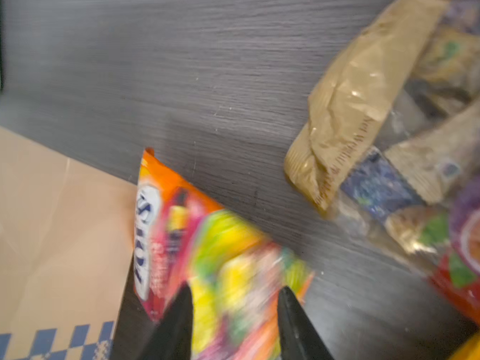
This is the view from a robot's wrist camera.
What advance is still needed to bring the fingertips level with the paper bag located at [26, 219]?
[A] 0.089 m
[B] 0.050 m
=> B
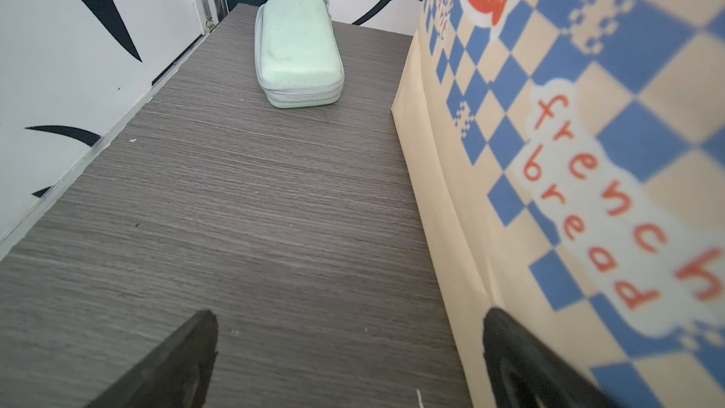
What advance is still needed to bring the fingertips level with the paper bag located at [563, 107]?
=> 0.013 m.
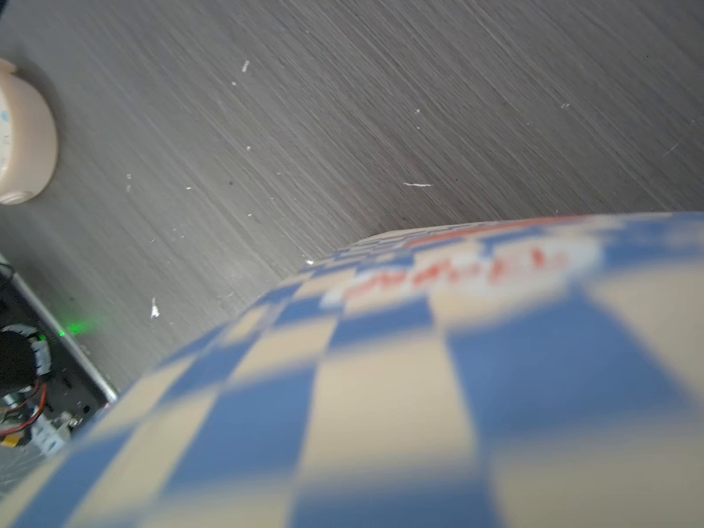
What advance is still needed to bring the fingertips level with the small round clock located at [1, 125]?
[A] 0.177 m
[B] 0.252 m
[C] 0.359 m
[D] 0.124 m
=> B
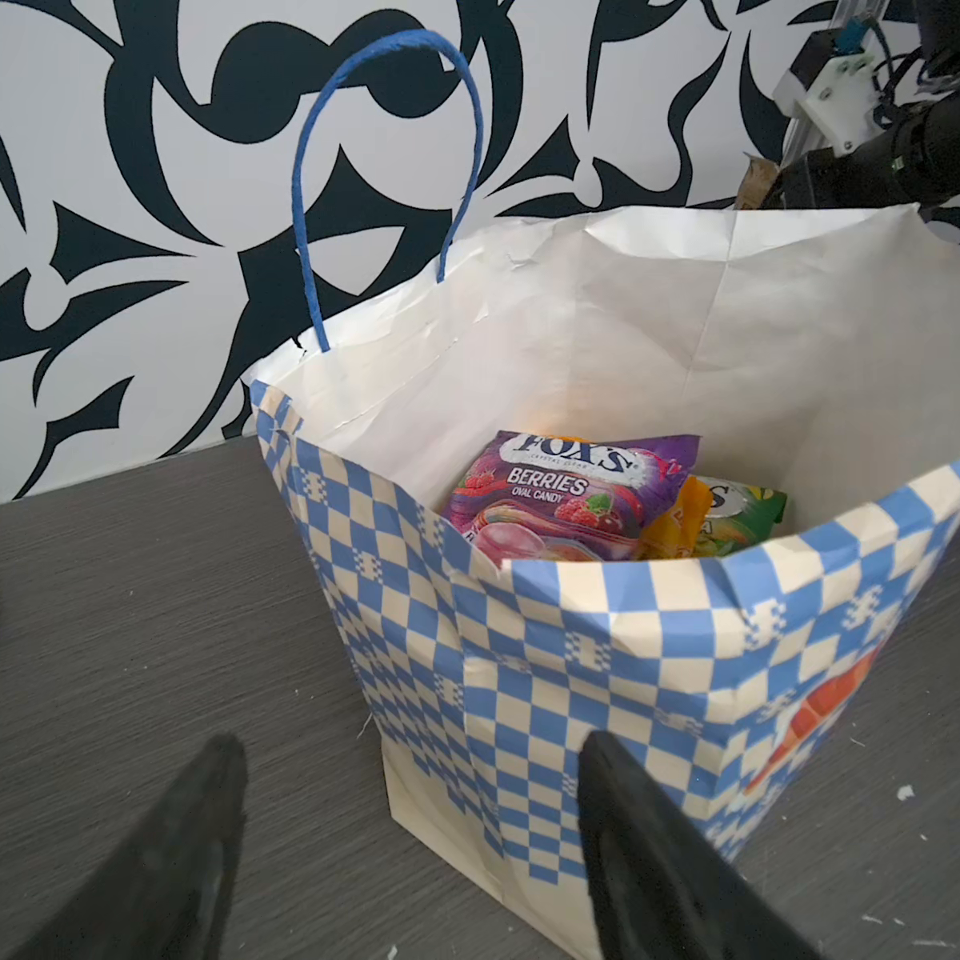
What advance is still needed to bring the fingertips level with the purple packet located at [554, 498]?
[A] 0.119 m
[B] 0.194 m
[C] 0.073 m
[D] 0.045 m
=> B
